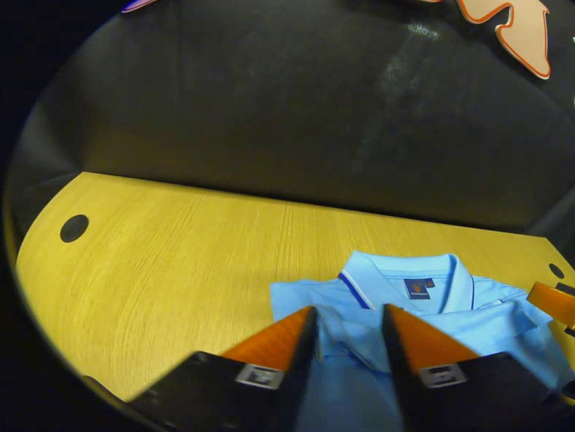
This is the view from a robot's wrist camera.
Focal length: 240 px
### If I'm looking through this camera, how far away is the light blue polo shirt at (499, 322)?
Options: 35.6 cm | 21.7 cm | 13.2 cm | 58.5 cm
13.2 cm

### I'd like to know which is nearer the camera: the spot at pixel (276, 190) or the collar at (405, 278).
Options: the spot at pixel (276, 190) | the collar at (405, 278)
the collar at (405, 278)

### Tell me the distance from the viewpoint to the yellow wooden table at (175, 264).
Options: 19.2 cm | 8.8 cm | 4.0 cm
19.2 cm

